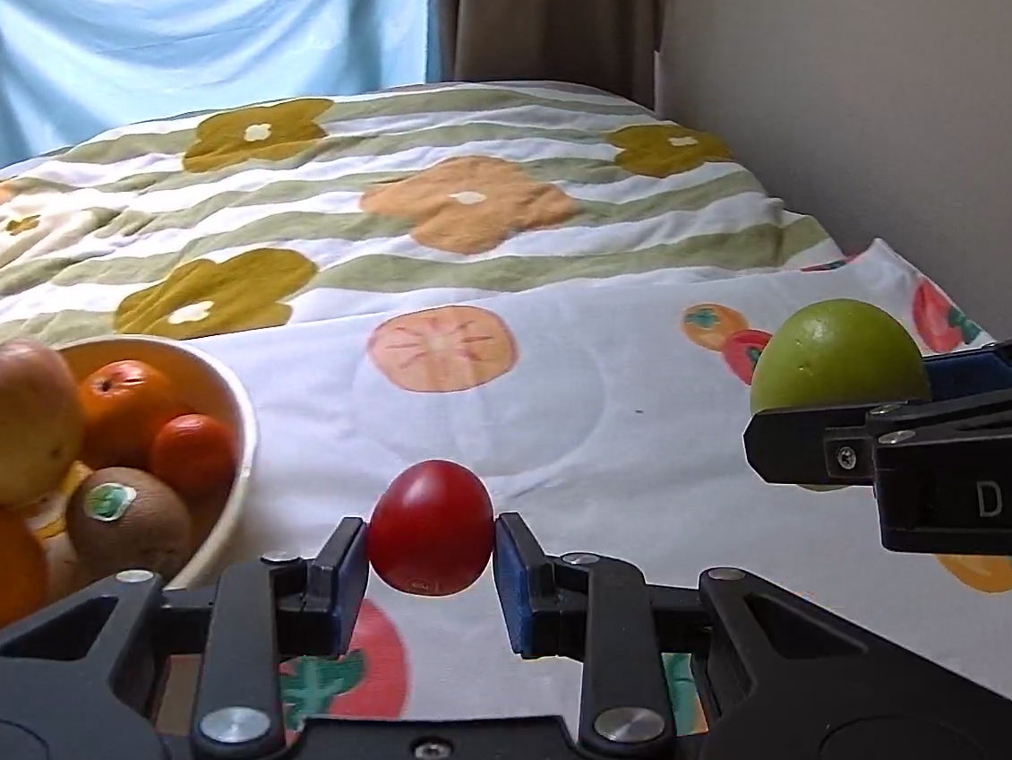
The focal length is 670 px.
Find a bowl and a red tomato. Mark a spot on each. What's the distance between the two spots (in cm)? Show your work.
Bowl: pixel (230, 478), depth ≈ 27.5 cm
Red tomato: pixel (432, 527), depth ≈ 14.4 cm
Gap in the image plane ≈ 8.7 cm
Depth gap = 27.5 − 14.4 = 13.1 cm
Total distance = √(gap in the image plane² + depth gap²) = √(8.7² + 13.1²) = 15.7 cm
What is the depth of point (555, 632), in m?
0.103
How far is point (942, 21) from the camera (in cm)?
61.3
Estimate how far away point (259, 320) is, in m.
0.692
